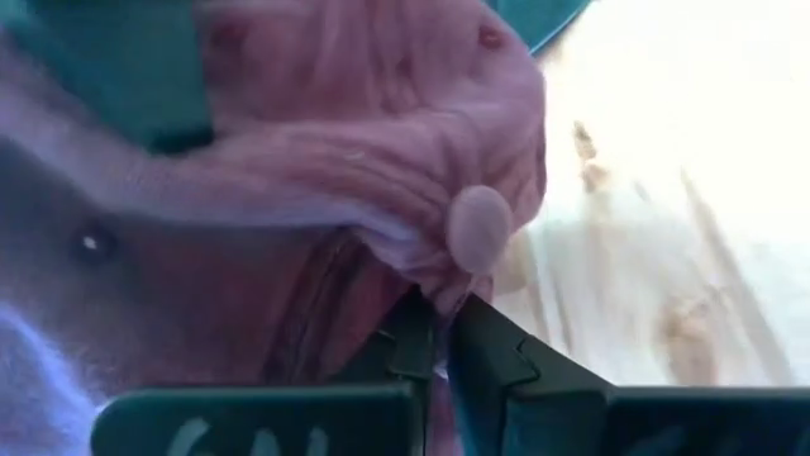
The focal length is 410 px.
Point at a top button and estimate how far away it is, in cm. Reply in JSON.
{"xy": [477, 228], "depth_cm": 8.6}
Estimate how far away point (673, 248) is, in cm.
18.9
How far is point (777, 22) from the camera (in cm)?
17.9
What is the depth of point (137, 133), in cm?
7.8
